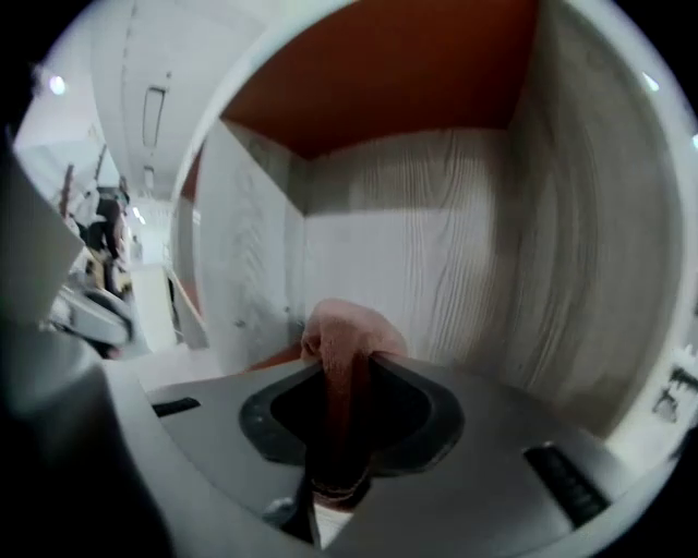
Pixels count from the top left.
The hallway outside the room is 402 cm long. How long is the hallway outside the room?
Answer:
402 cm
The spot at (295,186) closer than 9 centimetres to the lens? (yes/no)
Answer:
no
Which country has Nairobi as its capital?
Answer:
Kenya
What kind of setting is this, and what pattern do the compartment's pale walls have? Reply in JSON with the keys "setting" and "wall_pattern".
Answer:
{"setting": "indoors", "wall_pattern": "wood grain"}
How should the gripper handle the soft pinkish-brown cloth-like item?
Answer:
Pinch a fold of it firmly and lift it slowly so that it doesn't slip or snag.
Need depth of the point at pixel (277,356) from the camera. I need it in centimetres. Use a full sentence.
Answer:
From the viewpoint of this photo, the point at pixel (277,356) is 20.2 centimetres away.
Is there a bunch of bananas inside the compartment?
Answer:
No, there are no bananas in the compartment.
